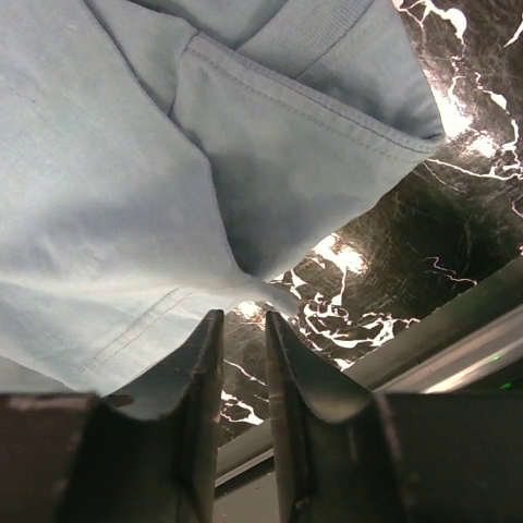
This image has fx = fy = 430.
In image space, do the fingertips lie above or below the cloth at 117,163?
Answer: below
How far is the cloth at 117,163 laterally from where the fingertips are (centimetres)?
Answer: 5.8 left
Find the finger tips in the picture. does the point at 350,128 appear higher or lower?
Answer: higher
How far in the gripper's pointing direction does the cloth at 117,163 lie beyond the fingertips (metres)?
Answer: 0.080
